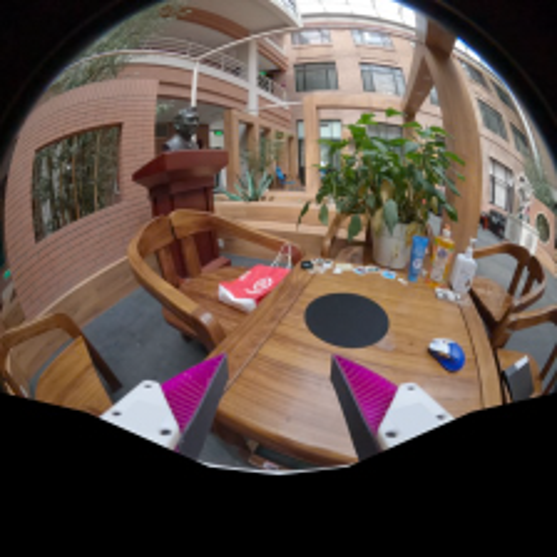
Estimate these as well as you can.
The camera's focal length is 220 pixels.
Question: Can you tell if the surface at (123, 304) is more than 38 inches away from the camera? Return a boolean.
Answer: True

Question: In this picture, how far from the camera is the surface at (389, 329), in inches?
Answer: 18.3 inches

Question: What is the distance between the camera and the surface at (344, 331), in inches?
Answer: 18.5 inches

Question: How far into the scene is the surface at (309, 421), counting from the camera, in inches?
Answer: 11.3 inches

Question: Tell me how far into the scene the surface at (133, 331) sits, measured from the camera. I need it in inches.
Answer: 49.9 inches

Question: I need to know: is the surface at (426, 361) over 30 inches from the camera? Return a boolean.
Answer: False

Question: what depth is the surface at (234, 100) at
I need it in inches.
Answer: 170.6 inches

